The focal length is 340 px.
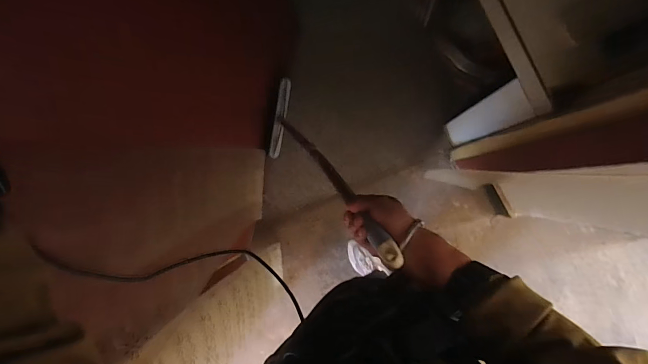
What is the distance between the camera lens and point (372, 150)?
127.1cm

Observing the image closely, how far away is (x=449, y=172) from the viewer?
1.259m

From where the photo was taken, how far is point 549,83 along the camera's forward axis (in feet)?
2.006

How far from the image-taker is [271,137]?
1.136 m

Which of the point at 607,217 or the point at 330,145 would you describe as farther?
the point at 330,145

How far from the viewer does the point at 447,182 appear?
1265 mm

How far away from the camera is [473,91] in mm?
1113

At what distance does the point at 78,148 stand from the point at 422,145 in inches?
42.23

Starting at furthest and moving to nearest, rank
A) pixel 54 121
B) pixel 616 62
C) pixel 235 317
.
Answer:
pixel 235 317 > pixel 616 62 > pixel 54 121

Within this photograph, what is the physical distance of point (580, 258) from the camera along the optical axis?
48.40 inches

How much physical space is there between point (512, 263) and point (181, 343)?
45.18 inches

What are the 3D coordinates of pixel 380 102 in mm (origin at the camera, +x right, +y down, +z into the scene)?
(203, -288, 1250)

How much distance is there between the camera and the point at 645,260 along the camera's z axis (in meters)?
1.189

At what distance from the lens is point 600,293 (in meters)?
1.226

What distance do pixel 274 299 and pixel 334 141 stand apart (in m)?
0.606

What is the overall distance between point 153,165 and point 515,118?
714 mm

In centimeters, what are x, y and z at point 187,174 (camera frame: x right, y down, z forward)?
(-27.0, -1.5, 65.8)

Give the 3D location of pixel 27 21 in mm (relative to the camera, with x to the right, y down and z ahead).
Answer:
(-342, -186, 379)

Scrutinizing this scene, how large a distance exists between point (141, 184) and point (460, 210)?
1.091 m

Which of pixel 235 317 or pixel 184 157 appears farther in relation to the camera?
pixel 235 317

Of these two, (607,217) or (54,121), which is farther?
(607,217)

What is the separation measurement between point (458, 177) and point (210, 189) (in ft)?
2.911

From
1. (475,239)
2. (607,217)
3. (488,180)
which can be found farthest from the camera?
(475,239)
